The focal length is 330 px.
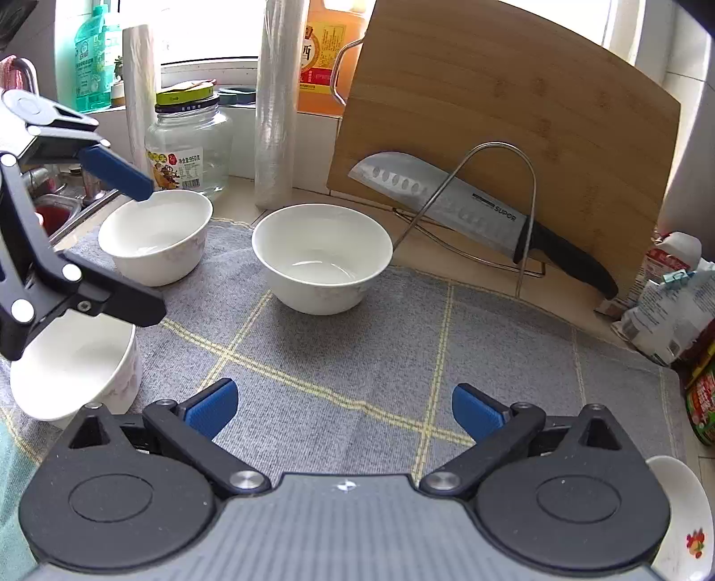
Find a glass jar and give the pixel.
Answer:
(190,143)

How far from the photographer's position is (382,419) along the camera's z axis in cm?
21.6

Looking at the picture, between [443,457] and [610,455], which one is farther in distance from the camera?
[443,457]

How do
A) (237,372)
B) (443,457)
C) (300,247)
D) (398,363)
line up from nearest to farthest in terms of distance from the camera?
(443,457)
(237,372)
(398,363)
(300,247)

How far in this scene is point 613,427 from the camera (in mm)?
63

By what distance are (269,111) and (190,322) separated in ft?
0.763

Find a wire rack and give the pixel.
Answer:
(501, 201)

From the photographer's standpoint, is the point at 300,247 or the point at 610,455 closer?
the point at 610,455

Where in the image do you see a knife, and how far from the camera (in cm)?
[474,212], 28.7 cm

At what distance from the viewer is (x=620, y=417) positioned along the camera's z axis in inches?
8.86

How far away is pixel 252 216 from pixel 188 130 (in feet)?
0.439

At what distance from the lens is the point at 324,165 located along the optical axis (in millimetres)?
403

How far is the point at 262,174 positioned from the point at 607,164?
0.381 m

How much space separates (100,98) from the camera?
1.419 feet

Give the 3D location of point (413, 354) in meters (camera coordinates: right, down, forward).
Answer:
(0.052, 0.038, 0.258)

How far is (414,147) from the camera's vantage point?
0.930ft

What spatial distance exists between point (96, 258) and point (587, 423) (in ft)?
1.345

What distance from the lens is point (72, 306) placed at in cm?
8.5

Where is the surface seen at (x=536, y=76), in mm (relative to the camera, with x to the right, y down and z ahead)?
(180, -219, 221)

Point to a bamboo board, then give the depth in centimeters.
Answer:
(514, 112), 24.3 centimeters

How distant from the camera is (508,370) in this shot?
0.842 ft
